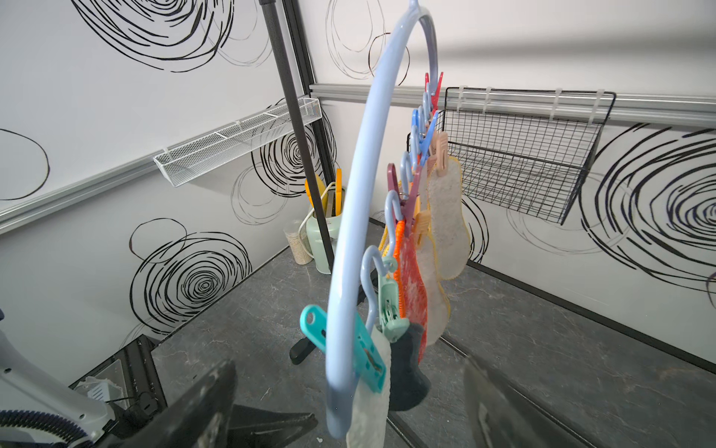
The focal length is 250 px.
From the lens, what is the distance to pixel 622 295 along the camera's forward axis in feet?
1.70

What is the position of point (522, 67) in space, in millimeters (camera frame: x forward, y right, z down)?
(441, 304, -256)

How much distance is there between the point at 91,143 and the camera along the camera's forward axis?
51.4cm

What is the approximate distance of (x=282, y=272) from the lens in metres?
0.79

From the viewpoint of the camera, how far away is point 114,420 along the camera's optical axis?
1.270 feet

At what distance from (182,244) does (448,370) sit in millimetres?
727

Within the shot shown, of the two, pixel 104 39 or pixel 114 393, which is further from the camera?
pixel 114 393

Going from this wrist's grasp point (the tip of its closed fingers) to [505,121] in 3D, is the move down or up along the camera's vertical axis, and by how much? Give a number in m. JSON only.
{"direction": "up", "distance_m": 0.236}

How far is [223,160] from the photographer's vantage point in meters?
0.62

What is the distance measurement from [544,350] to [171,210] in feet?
2.99

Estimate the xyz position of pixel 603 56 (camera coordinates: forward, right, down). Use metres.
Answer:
(0.371, 0.377, -0.231)

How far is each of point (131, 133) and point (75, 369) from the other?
55.7 centimetres

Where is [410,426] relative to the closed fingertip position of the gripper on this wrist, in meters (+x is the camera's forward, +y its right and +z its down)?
(0.348, 0.105, 0.285)

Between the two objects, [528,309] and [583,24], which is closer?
[583,24]

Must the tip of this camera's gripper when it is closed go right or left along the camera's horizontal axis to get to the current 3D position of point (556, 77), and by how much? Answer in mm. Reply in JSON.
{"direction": "right", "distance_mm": 345}

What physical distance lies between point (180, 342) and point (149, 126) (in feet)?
1.65

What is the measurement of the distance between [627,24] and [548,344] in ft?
1.67

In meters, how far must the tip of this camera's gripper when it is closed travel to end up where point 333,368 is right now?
0.02

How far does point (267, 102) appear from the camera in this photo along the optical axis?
74.9 centimetres

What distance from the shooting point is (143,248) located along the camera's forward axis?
2.082 ft

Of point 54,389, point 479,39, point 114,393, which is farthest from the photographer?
point 114,393

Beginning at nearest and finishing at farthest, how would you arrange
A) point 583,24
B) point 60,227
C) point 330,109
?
point 583,24, point 60,227, point 330,109

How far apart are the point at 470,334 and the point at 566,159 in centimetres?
37.5

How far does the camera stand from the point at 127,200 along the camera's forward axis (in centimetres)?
58.4

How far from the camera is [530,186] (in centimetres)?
53.8

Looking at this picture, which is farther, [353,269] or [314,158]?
[314,158]

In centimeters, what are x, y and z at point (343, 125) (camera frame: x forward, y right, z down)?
(84.0, -2.5, -30.5)
